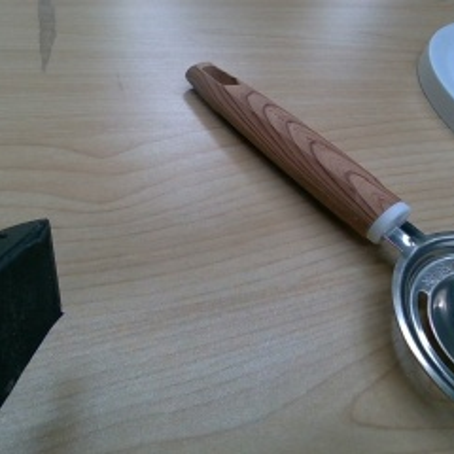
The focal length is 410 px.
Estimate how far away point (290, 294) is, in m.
0.137
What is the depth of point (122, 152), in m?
0.170
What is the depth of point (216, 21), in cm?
25.9
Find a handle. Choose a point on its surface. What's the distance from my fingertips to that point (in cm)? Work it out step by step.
Where the fingertips would meet: at (254, 234), depth ≈ 11.2 cm
Handle: at (311, 159), depth ≈ 15.7 cm
Ahead = object depth − fingertip depth = 15.7 − 11.2 = 4.5 cm
Right of the fingertips ≈ 2.6 cm
Down from the fingertips ≈ -2.8 cm
Total distance = √(ahead² + right² + down²) = √(4.5² + 2.6² + (-2.8)²) = 5.9 cm
